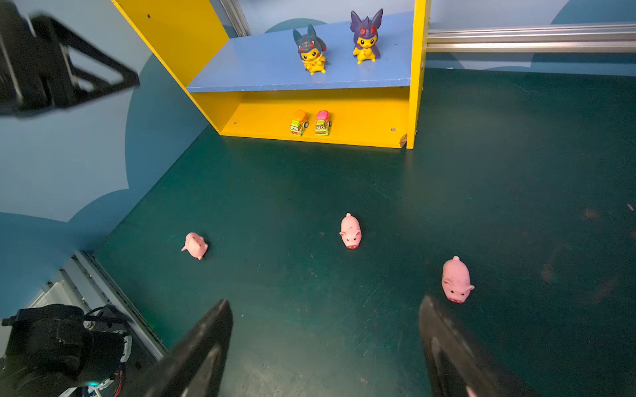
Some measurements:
**Question:** Tell me the distance between the camera and the pink-topped car at pixel 323,122. [mm]
**Answer:** 495 millimetres

**Question:** Could you figure out which of the point at 56,59 and the orange-topped car at pixel 298,122 is farther away?
**Answer:** the orange-topped car at pixel 298,122

**Question:** I'd like to know how much farther the point at 300,205 is than the point at 376,81 from where the camera is. [mm]
**Answer:** 85 millimetres

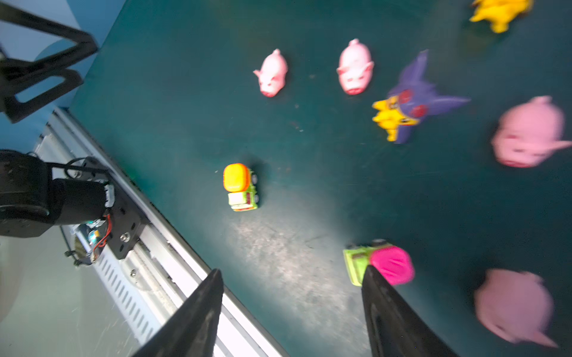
**Question:** Tell me the distance between the camera and the point at 217,95. [mm]
**Answer:** 298 millimetres

**Question:** Could you figure out which of the point at 68,17 and the point at 299,112 is farther away?
**Answer:** the point at 68,17

**Question:** I'd like to know how much farther the point at 119,310 is than the point at 443,77 from where the camera is. [mm]
**Answer:** 83 millimetres

